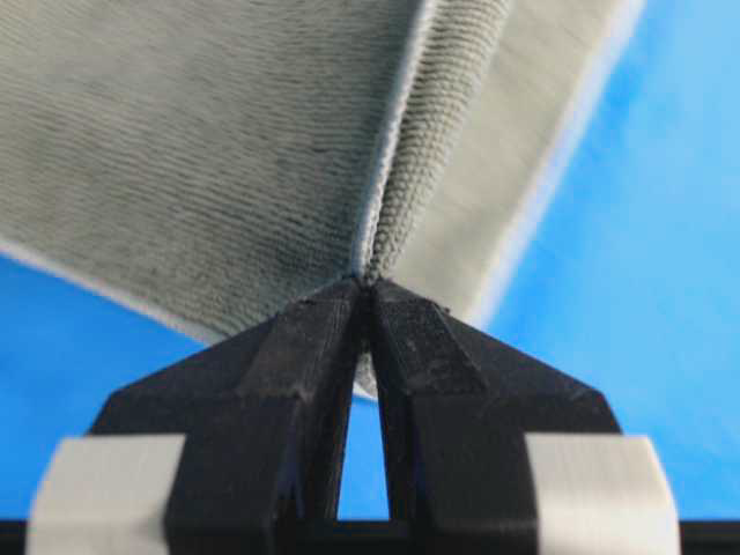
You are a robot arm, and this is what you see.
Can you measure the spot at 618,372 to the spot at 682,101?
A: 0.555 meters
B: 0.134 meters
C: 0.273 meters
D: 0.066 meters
B: 0.134 meters
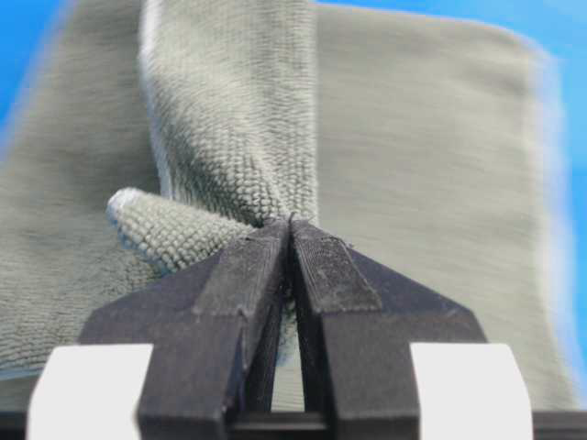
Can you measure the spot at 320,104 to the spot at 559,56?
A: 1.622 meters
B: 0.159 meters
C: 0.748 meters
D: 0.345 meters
B: 0.159 meters
